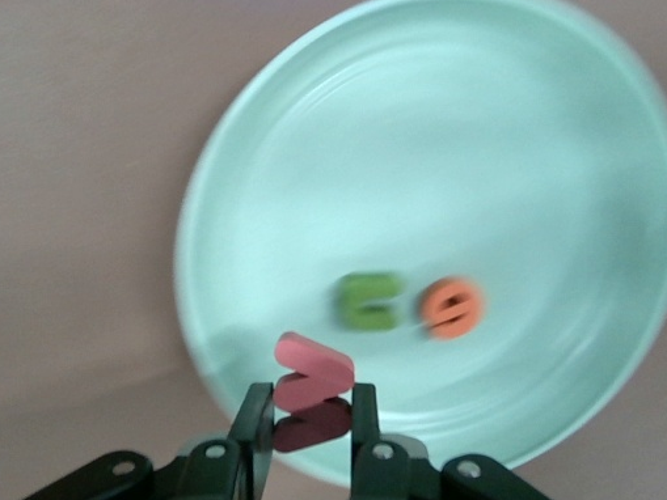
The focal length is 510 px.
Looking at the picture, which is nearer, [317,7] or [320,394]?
[320,394]

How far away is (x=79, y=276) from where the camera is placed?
195 millimetres

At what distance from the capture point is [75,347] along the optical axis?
0.202 metres

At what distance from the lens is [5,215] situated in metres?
0.184

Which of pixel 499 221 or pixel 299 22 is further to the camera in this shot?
pixel 499 221

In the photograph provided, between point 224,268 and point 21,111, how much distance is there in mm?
88

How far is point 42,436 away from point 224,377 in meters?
0.086

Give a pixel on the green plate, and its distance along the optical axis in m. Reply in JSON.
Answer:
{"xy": [476, 113], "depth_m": 0.197}

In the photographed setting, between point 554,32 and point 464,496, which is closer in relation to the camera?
point 464,496

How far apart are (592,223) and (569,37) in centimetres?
8.1

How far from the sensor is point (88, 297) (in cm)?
19.7

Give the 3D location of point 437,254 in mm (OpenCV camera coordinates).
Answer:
(43, 2, 212)

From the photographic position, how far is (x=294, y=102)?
0.180 metres

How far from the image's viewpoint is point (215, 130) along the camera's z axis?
0.615 ft

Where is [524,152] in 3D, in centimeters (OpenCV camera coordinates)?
(7.9, -4.0, 20.5)

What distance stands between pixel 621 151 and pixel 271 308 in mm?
156

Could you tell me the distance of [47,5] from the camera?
16.7cm

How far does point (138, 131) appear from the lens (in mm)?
183
